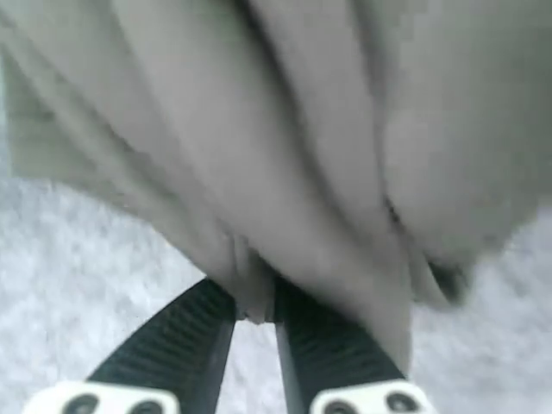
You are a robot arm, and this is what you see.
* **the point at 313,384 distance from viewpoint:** 83 millimetres
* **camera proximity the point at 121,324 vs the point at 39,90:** The point at 39,90
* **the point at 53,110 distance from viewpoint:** 106 millimetres
